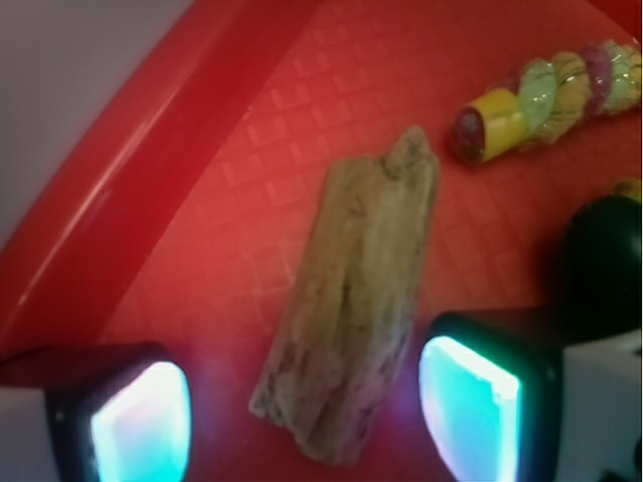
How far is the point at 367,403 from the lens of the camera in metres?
0.06

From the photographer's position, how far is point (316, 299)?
0.07 metres

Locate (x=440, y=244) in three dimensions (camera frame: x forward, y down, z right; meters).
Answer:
(0.082, 0.000, 0.034)

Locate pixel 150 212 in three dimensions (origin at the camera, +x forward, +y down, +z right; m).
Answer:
(0.079, -0.008, -0.038)

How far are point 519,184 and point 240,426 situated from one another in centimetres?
9.3

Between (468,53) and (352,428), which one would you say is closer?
(352,428)

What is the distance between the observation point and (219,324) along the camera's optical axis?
79 mm

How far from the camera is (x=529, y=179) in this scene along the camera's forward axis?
0.09 meters

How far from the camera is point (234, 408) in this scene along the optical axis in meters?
0.07

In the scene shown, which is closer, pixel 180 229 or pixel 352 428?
pixel 352 428

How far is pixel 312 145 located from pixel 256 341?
5.3cm

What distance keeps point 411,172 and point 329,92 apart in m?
0.04

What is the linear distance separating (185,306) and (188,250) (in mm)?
14

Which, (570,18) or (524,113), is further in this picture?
(570,18)

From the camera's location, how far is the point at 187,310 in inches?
3.16

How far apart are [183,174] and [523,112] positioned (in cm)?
8.4

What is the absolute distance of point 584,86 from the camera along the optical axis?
74mm

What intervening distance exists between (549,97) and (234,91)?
0.256ft

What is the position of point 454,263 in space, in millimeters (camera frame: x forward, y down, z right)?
(81, 4, 37)

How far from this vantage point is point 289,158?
0.288 feet

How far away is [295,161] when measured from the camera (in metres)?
0.09
